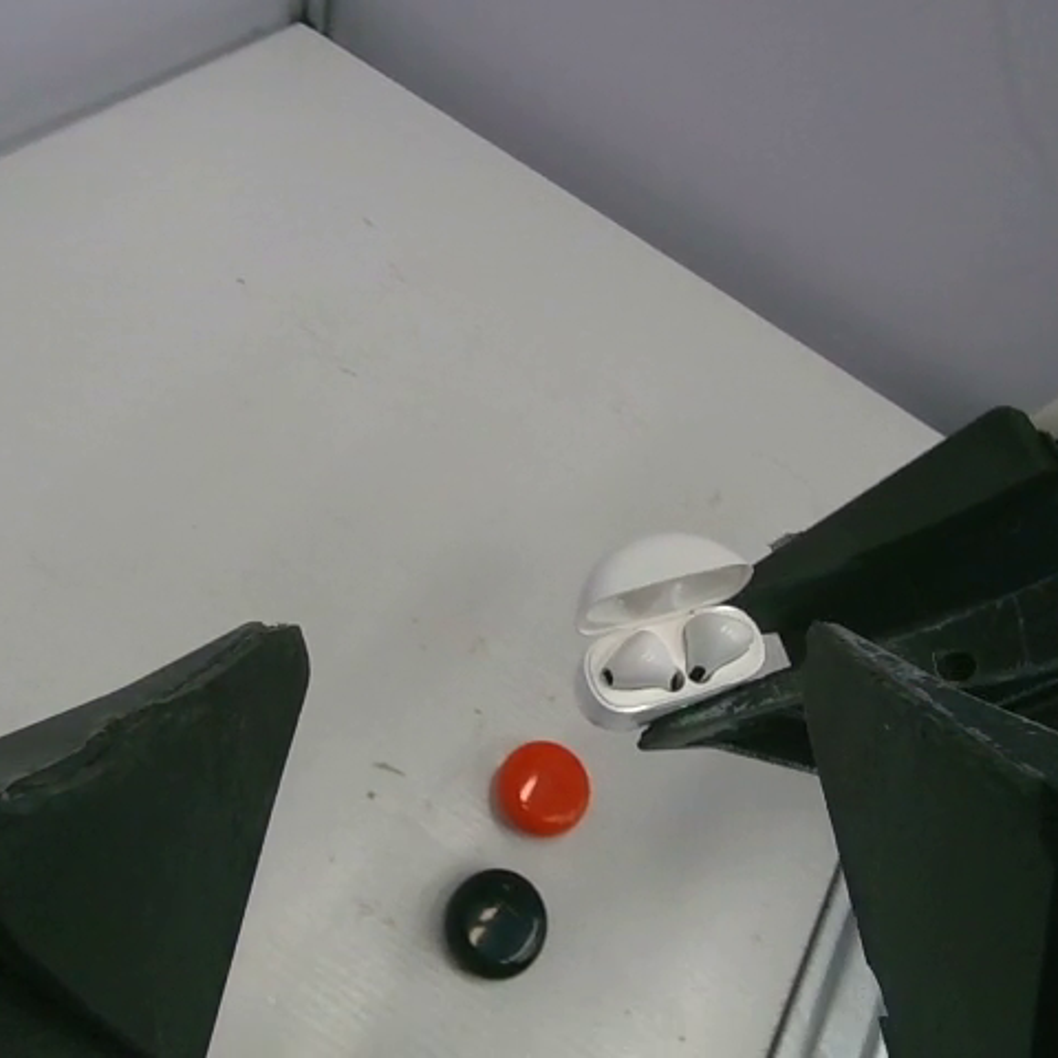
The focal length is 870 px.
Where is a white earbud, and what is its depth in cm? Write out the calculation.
Location: (640, 666)
Edge pixels: (609, 659), (676, 661)
Span in the image = √((676 - 609)² + (661 - 659)²) = 67 px
Actual span ≈ 1.6 cm
Distance = focal length × actual span / span in the image = 870 × 1.6 / 67 = 20.8 cm
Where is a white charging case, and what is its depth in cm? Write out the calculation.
Location: (668, 578)
Edge pixels: (652, 535), (677, 706)
Span in the image = √((677 - 652)² + (706 - 535)²) = 173 px
Actual span ≈ 4.2 cm
Distance = focal length × actual span / span in the image = 870 × 4.2 / 173 = 21.1 cm
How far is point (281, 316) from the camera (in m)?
0.577
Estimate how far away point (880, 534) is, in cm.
22.9
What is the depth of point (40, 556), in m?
0.449
